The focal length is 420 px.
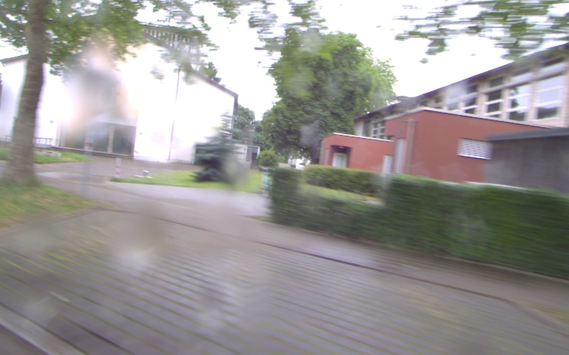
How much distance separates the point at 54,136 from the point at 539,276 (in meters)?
47.5

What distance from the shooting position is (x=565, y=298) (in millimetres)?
6243

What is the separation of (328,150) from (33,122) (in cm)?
2605

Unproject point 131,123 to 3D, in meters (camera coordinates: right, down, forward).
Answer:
(-16.89, -5.78, 45.96)

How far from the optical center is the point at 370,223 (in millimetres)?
9296

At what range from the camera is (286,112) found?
3916 centimetres

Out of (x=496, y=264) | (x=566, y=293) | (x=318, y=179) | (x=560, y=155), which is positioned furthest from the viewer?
(x=318, y=179)

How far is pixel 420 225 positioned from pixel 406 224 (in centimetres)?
29

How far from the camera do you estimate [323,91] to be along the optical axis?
39330 mm

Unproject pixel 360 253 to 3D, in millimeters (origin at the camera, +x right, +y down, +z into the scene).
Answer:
(1476, 1403, 8069)

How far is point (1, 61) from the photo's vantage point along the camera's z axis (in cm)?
5071

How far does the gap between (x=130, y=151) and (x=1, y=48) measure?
83.8 ft

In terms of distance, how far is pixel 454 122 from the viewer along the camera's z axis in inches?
689

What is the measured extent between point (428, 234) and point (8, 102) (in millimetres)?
57388

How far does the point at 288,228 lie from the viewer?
9.88 meters

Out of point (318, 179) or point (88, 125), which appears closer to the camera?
point (318, 179)

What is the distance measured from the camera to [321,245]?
831 cm

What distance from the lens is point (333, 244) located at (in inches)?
351

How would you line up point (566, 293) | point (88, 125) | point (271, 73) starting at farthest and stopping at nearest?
point (88, 125) → point (271, 73) → point (566, 293)

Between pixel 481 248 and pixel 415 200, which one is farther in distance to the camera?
pixel 415 200

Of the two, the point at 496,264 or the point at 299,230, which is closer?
the point at 496,264

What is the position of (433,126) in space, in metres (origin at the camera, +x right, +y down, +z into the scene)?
(6.22, -2.05, 17.38)

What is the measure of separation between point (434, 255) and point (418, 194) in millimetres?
1254
